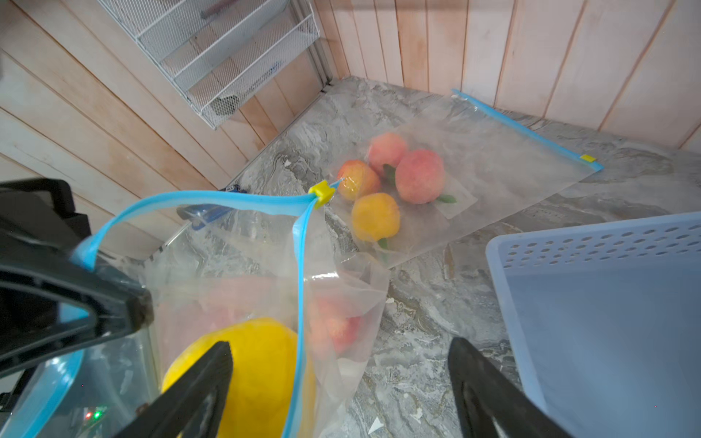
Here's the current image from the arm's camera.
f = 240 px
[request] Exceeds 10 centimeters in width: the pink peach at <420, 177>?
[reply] no
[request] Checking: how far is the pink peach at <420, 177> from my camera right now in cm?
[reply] roughly 36.5 centimeters
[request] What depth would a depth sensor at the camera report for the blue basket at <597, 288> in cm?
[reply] roughly 26.7 centimeters
